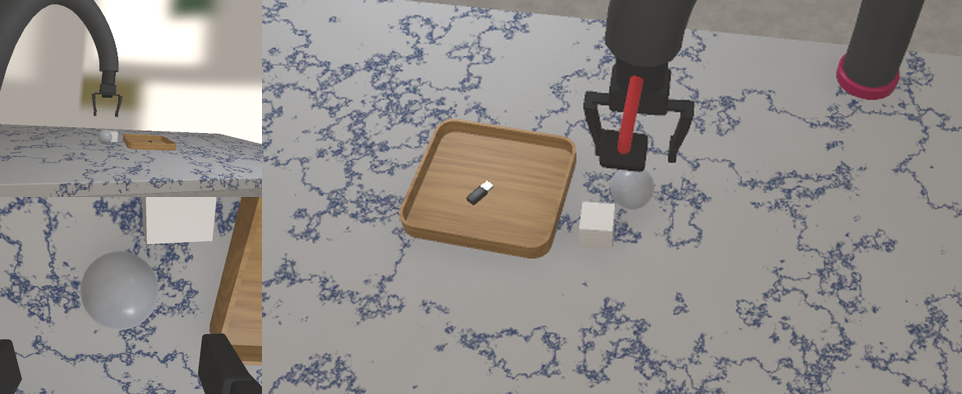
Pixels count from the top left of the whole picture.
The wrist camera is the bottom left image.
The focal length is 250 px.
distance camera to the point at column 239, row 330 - 23.4 centimeters.
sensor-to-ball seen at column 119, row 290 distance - 15.5 centimeters.
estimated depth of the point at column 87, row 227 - 19.1 centimeters.
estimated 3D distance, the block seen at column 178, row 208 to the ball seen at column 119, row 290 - 6.1 centimeters.
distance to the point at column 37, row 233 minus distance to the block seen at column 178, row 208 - 4.6 centimeters.
